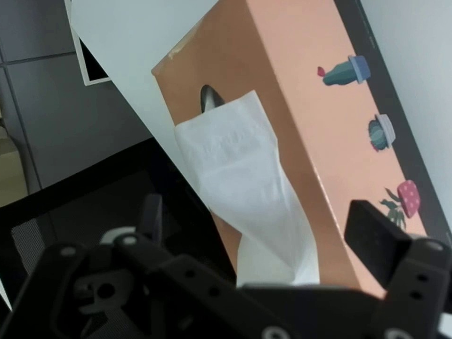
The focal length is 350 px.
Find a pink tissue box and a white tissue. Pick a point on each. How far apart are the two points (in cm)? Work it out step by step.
Pink tissue box: pixel (307, 137), depth ≈ 19.5 cm
White tissue: pixel (246, 183), depth ≈ 18.1 cm
Difference in the image plane ≈ 4.5 cm
Depth difference = 19.5 − 18.1 = 1.4 cm
Distance = √(difference in the image plane² + depth difference²) = √(4.5² + 1.4²) = 4.7 cm
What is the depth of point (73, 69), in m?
1.309
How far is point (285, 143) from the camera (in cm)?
20.2
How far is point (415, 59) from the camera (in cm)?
24.3
